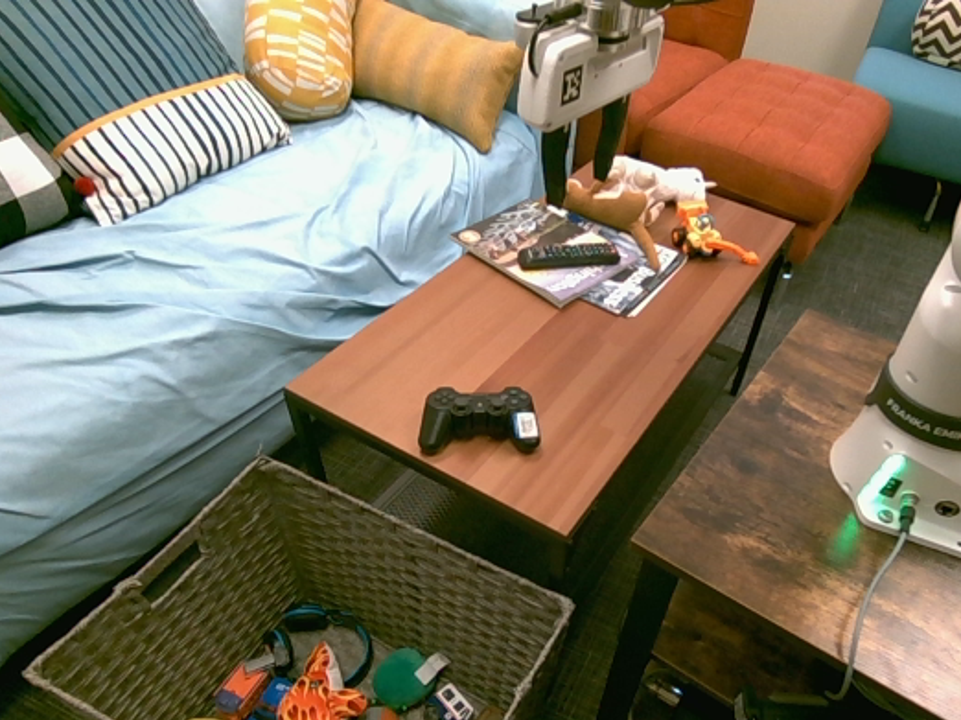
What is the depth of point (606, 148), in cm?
80.2
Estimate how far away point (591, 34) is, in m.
0.66
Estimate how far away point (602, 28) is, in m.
0.65
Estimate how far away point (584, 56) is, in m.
0.66
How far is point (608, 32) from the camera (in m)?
0.65
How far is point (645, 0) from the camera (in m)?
0.54
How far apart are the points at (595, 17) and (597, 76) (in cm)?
5.9
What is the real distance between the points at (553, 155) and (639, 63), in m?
0.14
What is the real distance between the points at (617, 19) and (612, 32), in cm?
1.1
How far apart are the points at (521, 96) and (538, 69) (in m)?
0.03
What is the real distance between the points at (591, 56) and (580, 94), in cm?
3.4
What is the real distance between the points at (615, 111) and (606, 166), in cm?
6.3
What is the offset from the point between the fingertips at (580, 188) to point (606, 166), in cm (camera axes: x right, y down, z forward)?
2.9, -2.9, 1.1
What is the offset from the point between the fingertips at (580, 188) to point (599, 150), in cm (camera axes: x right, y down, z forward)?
2.1, -4.5, 0.4
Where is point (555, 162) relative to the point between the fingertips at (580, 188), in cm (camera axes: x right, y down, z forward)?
-2.7, -0.2, -7.0
